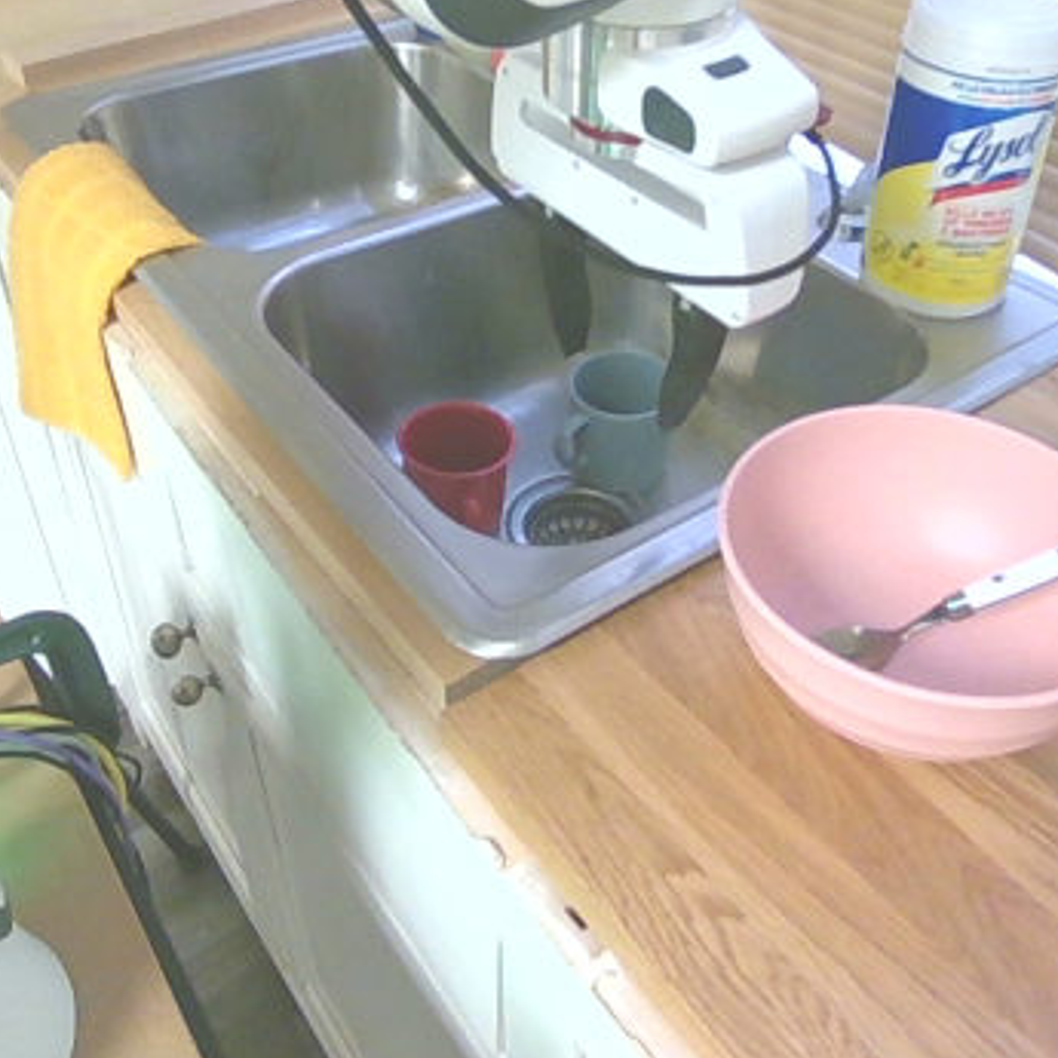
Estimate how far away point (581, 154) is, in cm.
59.5
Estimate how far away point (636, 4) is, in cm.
49.9
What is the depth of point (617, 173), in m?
0.58
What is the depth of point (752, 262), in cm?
51.8
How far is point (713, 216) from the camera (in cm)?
52.8
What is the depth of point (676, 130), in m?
0.50
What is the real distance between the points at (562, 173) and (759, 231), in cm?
13.5
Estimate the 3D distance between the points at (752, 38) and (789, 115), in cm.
4.8
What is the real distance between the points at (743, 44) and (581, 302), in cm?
19.3
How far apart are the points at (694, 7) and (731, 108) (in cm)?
4.7
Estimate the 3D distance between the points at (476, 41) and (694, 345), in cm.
20.5
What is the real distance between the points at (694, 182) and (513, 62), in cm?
14.2
